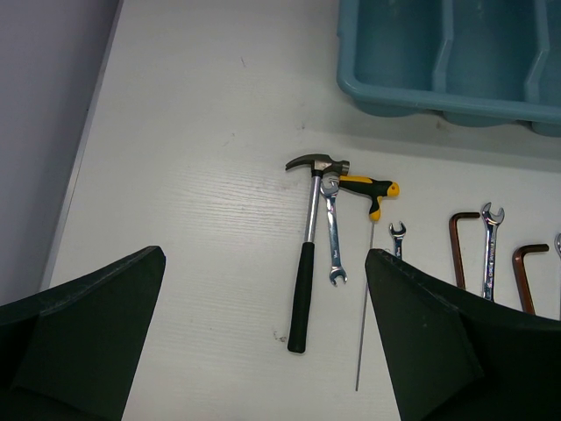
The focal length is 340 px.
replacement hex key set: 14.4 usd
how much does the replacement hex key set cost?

the replacement hex key set costs 14.4 usd.

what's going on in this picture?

a gripper is held over a pale table with a hammer, some wrenches, hex keys and a yellow and black handled tool laid out near a teal tray.

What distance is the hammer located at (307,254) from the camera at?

about 41.0 centimetres

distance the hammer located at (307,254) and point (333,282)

about 4.7 centimetres

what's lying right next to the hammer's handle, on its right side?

a silver wrench is lying right next to the hammer's handle.

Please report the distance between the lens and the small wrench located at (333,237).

about 42.6 centimetres

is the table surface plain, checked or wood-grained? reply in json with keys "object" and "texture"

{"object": "table surface", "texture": "wood-grained"}

